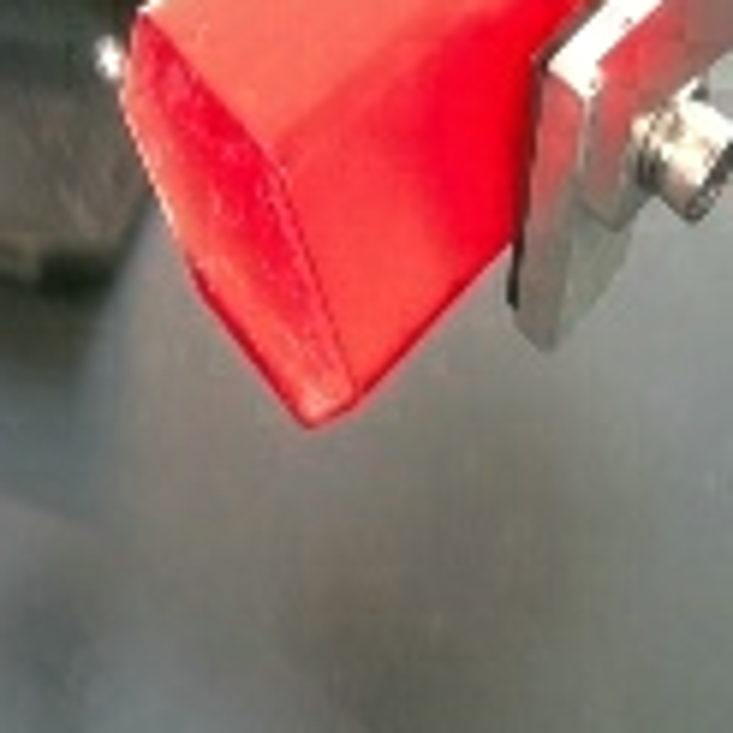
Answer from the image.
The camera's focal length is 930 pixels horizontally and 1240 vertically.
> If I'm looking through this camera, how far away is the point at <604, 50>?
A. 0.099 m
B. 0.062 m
A.
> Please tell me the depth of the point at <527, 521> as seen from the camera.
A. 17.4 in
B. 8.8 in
B.
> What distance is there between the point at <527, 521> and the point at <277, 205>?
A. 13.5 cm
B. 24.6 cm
A.
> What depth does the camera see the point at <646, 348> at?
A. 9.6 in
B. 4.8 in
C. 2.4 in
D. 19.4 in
A.
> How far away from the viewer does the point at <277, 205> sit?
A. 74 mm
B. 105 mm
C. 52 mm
B.
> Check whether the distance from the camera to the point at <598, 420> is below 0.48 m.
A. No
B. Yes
B.
